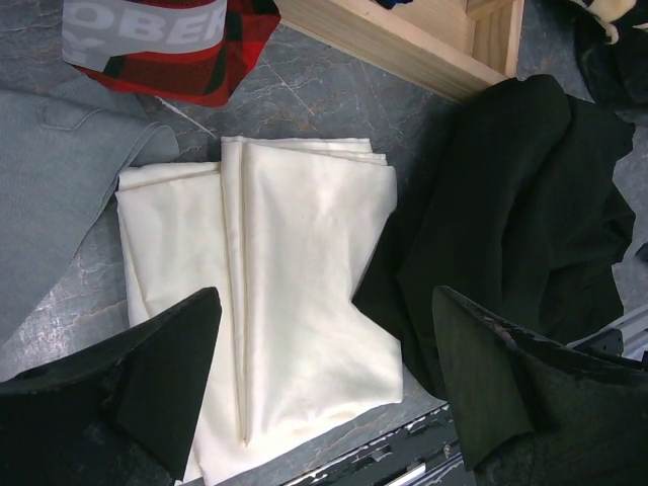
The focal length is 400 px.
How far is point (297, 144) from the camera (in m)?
0.311
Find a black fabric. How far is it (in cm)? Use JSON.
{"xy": [522, 223], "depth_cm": 36.3}
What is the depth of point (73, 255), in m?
0.253
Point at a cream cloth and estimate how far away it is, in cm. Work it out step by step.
Pixel: (277, 227)
Edge pixels: (251, 141), (283, 452)
Size in the image = sqrt((283 - 251)^2 + (452 - 141)^2) = 313 px
Real size ≈ 24.5 cm
Distance from the camera = focal length * real size / size in the image = 400 * 24.5 / 313 = 31.3 cm
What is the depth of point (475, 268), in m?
0.347
